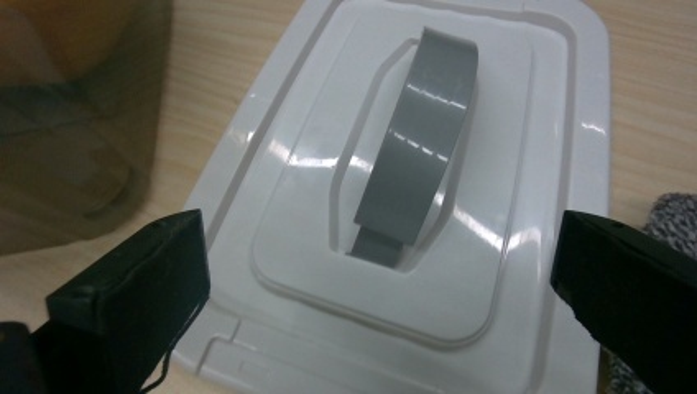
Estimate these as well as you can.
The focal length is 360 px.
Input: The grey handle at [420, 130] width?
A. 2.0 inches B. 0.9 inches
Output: B.
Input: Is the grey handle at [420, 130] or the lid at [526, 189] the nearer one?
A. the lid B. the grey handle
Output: B.
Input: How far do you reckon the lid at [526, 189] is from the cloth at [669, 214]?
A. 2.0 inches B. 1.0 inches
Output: A.
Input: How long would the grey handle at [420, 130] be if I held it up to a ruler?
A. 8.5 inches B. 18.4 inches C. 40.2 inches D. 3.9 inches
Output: D.
